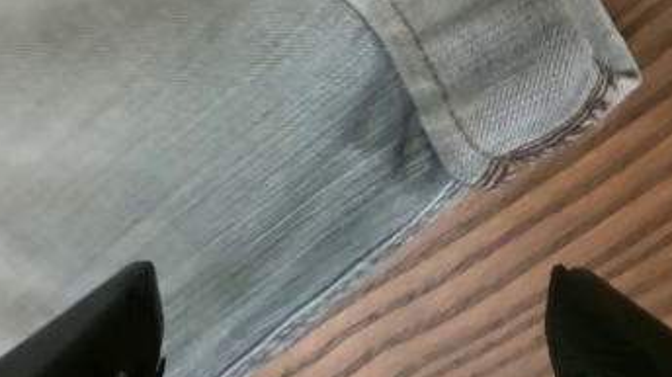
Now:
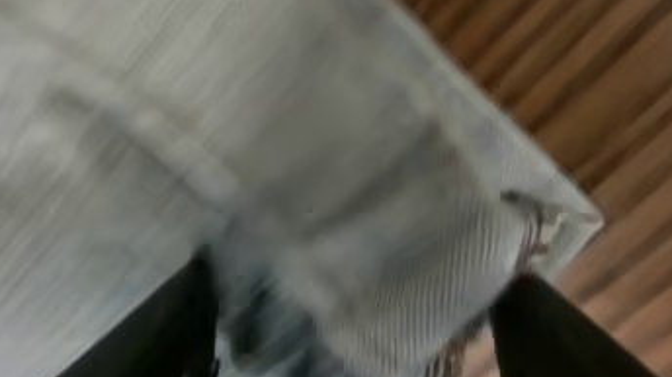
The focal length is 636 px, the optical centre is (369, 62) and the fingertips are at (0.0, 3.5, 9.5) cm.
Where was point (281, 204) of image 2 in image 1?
[407, 10]
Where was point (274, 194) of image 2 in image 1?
[403, 1]
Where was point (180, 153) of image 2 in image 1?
out of view
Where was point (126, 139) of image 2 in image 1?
out of view
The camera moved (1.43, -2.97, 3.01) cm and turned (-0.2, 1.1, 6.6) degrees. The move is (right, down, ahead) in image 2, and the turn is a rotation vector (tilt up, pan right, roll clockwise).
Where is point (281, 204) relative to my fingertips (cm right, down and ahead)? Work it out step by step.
Same point in image 1: (407, 10)
Lens distortion: small
Without the rotation = (407, 10) rotated by (0.2, -1.1, -6.6) degrees = (388, 4)
Parallax in y = 4 − 204 = -200 px
Pixels from centre = 4 − 62 = -58 px
Depth = (focal length × move down − pixels from centre × move ahead) ÷ parallax = (636 × (-2.97) − (-58) × 3.01) ÷ (-200) = (-1888.92 − (-174.58)) ÷ (-200) = -1714.34 ÷ (-200) = 8.6 cm
Right of the camera = (x − centre x) × depth ÷ focal length = (281 − 369) × 8.6 ÷ 636 = -1.2 cm
Down from the camera = (y − centre y) × depth ÷ focal length = (204 − 62) × 8.6 ÷ 636 = 1.9 cm
Offset = (right, down, depth) − fingertips = (-1.2, 1.9, 8.6) − (0.0, 3.5, 9.5) = (-1.2, -1.6, -0.9) cm
Between the fingers? maybe
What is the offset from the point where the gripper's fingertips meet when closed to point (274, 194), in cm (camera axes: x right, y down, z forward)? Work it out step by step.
Same point in image 1: (403, 1)
Lens distortion: small
Without the rotation = (403, 1) rotated by (0.2, -1.1, -6.6) degrees = (383, -4)
Parallax in y = -4 − 194 = -198 px
Pixels from centre = -4 − 62 = -66 px
Depth = (focal length × move down − pixels from centre × move ahead) ÷ parallax = (636 × (-2.97) − (-66) × 3.01) ÷ (-198) = (-1888.92 − (-198.66)) ÷ (-198) = -1690.26 ÷ (-198) = 8.5 cm
Right of the camera = (x − centre x) × depth ÷ focal length = (274 − 369) × 8.5 ÷ 636 = -1.3 cm
Down from the camera = (y − centre y) × depth ÷ focal length = (194 − 62) × 8.5 ÷ 636 = 1.8 cm
Offset = (right, down, depth) − fingertips = (-1.3, 1.8, 8.5) − (0.0, 3.5, 9.5) = (-1.3, -1.7, -1.0) cm
Between the fingers? no
